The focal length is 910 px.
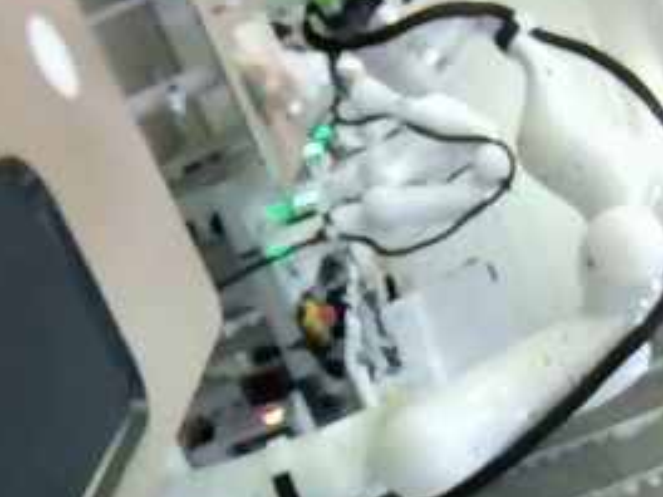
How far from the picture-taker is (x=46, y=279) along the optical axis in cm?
72.0

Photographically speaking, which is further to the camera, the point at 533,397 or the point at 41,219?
the point at 533,397

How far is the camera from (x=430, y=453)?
3.276ft

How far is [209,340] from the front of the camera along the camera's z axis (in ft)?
3.632

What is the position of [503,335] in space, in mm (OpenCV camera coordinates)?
(505, 244, 2649)

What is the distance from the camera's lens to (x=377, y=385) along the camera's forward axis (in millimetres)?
2734

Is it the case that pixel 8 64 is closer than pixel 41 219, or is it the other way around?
pixel 41 219

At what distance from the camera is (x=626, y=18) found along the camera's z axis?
410.4 centimetres

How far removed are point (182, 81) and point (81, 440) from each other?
190.9 cm

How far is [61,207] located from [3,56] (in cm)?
15.8

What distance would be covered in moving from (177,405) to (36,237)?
0.253 m

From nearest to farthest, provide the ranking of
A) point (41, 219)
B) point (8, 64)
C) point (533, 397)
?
point (41, 219), point (8, 64), point (533, 397)

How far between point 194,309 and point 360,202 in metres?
1.567

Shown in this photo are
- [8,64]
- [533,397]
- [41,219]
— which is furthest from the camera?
[533,397]

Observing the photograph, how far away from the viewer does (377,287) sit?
9.565 ft

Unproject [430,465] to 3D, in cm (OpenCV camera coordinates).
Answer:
(11.3, 23.8, 99.7)

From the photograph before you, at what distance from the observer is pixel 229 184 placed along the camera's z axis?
8.348 feet

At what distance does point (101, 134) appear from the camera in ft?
3.335

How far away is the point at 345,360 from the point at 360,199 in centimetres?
46.7

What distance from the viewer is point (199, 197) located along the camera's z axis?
2547 mm

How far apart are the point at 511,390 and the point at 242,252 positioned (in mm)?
1537

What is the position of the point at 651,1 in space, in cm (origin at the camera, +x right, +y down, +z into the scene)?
(138.9, -109.0, 374.0)
